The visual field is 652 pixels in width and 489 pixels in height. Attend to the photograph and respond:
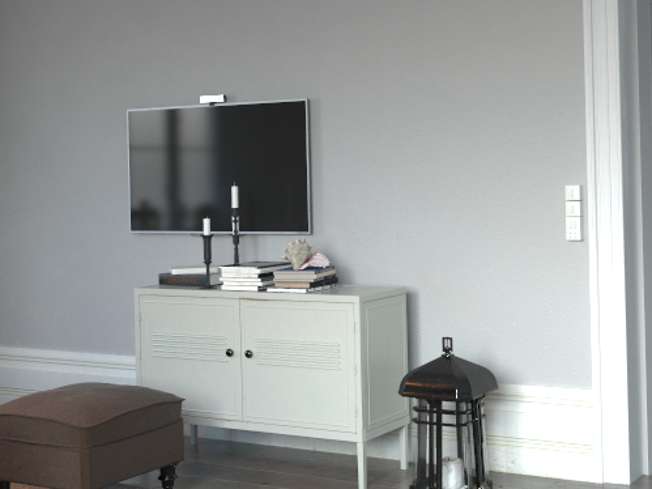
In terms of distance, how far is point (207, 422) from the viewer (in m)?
4.96

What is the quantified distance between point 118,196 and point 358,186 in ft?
4.60

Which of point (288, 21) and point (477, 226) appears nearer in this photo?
point (477, 226)

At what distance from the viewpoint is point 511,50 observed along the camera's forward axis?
4.65 meters

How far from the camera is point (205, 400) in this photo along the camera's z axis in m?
4.96

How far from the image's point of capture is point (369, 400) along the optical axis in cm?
459

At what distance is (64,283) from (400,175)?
2.06 m

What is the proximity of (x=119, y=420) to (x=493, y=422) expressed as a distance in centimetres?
152

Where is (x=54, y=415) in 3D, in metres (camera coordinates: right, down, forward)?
(-0.95, 0.60, 4.20)

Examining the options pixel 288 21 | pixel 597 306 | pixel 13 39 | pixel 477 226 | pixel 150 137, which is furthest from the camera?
pixel 13 39

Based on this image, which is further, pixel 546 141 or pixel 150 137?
pixel 150 137

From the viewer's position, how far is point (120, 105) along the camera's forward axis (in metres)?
5.81

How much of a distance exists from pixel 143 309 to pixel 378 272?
103 cm

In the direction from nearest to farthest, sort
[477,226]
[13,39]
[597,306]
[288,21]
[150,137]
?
[597,306] < [477,226] < [288,21] < [150,137] < [13,39]

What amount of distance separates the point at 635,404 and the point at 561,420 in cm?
30

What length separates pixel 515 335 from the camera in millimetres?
4735

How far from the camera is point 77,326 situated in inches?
238

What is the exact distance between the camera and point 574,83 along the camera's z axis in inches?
178

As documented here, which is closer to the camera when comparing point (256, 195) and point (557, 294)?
point (557, 294)

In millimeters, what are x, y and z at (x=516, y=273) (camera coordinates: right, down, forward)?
(780, 120, 4711)

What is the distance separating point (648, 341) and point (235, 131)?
2.09 metres

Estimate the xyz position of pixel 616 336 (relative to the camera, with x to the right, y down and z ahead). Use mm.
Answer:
(1129, 359, 4483)

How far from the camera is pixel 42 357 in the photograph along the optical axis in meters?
6.16
